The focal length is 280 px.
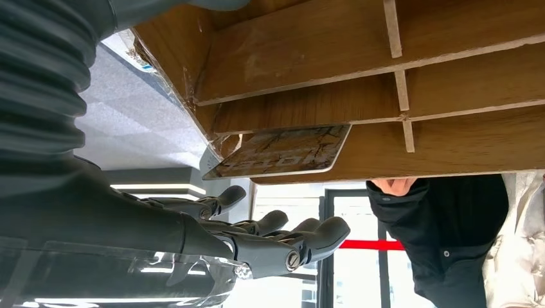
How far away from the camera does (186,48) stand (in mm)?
152

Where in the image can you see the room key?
[282, 153]

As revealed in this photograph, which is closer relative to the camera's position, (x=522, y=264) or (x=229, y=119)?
(x=229, y=119)

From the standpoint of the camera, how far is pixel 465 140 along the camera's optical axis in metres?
0.139

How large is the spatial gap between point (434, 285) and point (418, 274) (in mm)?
42

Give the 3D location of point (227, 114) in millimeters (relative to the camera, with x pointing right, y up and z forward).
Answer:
(-27, 26, 168)

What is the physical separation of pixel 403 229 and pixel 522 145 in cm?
61.5

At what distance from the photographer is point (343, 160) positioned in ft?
0.529

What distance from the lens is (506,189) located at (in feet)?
2.087

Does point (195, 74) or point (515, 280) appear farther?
point (515, 280)

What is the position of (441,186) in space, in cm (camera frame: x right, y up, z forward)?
(42.6, -7.2, 68.9)

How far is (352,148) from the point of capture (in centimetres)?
16.2

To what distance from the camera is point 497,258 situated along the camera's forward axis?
64.7 centimetres

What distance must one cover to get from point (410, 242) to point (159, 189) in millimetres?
3928

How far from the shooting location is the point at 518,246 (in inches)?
25.18

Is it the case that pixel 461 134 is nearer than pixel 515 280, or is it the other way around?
pixel 461 134

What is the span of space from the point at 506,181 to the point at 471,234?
0.474 ft

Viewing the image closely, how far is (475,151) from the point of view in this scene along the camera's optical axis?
5.34 inches
